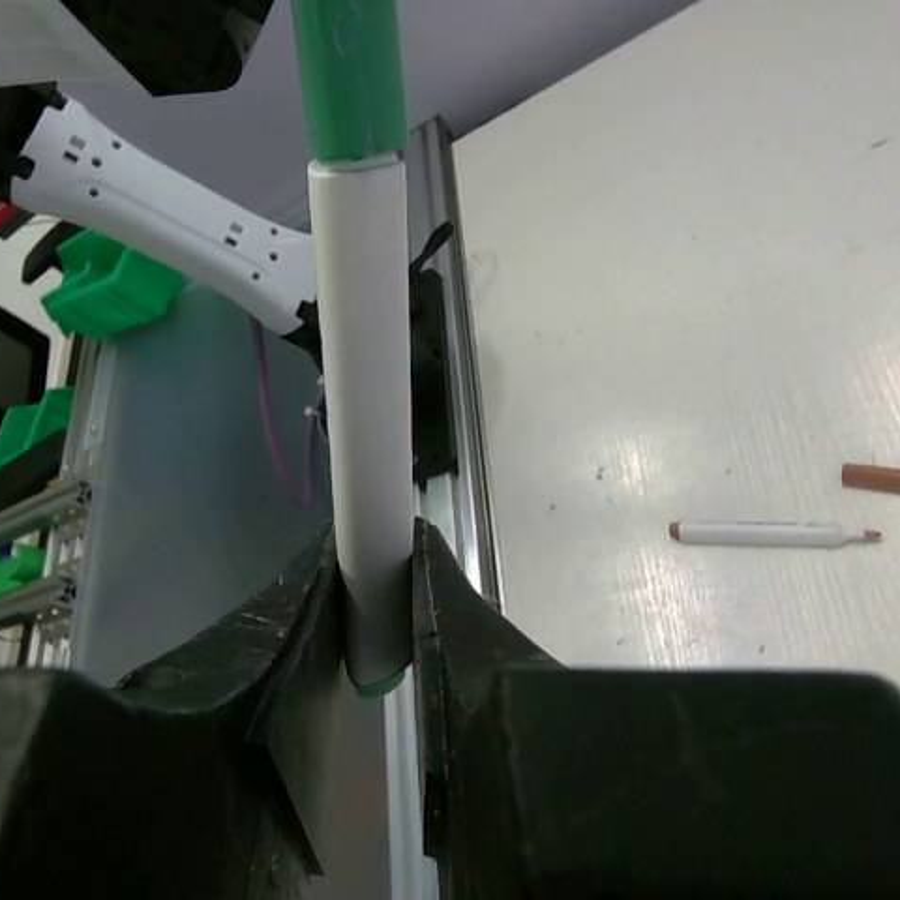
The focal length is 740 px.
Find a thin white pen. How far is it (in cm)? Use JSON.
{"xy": [364, 375], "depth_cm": 10.0}
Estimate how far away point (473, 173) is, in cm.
70.4
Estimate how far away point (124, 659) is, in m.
0.73
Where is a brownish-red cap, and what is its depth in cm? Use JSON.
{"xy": [874, 479], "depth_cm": 40.6}
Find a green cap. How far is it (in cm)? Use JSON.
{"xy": [351, 75], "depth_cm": 7.9}
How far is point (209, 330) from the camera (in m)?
0.86
